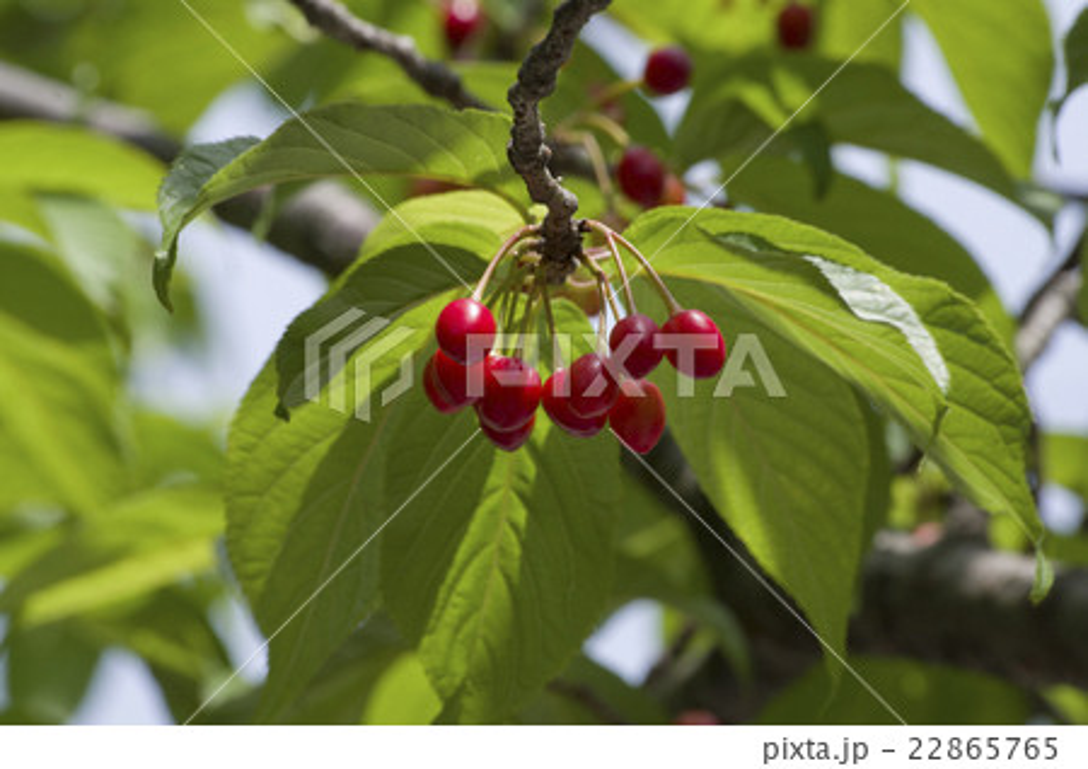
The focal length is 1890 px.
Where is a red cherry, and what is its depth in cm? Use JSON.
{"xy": [639, 414], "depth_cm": 35.7}
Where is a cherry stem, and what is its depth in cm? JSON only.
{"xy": [552, 322], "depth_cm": 35.8}
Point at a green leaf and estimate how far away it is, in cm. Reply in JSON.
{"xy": [330, 446], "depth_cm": 38.9}
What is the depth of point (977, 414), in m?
0.348
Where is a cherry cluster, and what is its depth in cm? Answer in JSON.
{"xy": [586, 376], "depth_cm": 34.6}
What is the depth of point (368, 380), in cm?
37.6
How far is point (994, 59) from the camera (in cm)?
49.3
